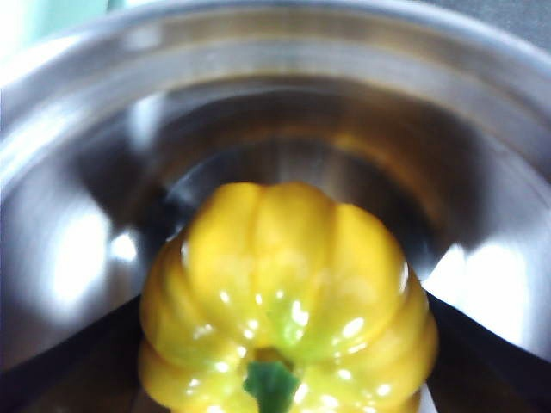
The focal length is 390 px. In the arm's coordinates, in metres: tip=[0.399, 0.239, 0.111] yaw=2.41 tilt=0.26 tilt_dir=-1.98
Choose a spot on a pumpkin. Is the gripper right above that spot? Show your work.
Pumpkin: pixel (289, 302)
Spot straight below the gripper: (285, 298)
Gap right in the picture ~ 0.004 m
Gap up in the picture ~ 0.017 m
Picture right, in the arm's axes = (cos(yaw), sin(yaw)) = (cos(2.41), sin(2.41)) = (-0.744, 0.668)
Picture up, in the arm's axes = (-sin(yaw), cos(yaw)) = (-0.668, -0.744)
Move = gap right * picture right + gap up * picture up = 0.004 * (-0.744, 0.668) + 0.017 * (-0.668, -0.744) = (-0.014, -0.010) m
Target = tip + move = (0.399, 0.239) + (-0.014, -0.010) = (0.385, 0.229) m
Length of the move = sqrt((-0.014)**2 + (-0.010)**2) = 0.017 m
Lined up (within 0.02 m)? 0.017 < 0.02, so yes
